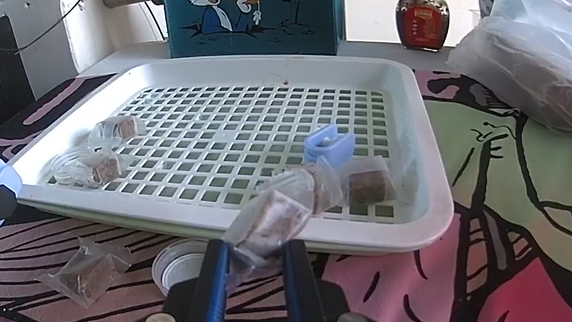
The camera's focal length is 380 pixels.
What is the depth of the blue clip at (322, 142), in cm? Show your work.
Real size ~ 3.5 cm
Edges: (304, 139), (354, 149)
Size in the image = sqrt((354 - 304)**2 + (149 - 139)**2) = 51 px
Depth = focal length * real size / size in the image = 380 * 3.5 / 51 = 26.1 cm
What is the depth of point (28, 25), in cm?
55.2
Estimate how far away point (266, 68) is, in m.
0.391
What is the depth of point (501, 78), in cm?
32.8
